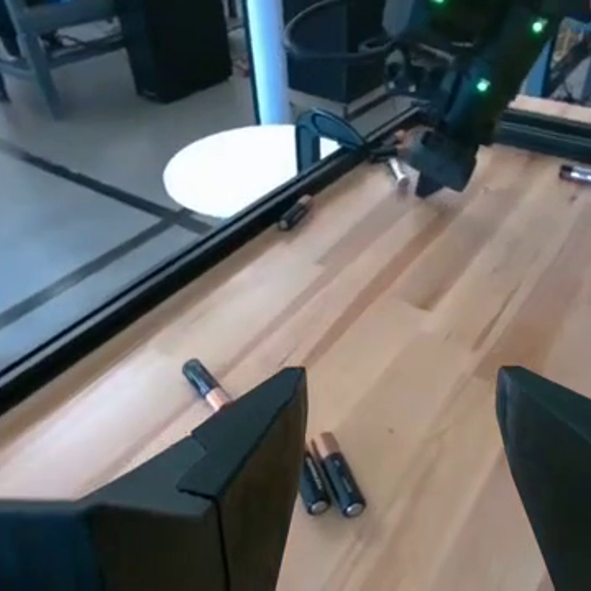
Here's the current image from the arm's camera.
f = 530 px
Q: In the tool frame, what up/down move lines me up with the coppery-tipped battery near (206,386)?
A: 0.112 m down
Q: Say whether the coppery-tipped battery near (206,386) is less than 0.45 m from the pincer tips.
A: Yes
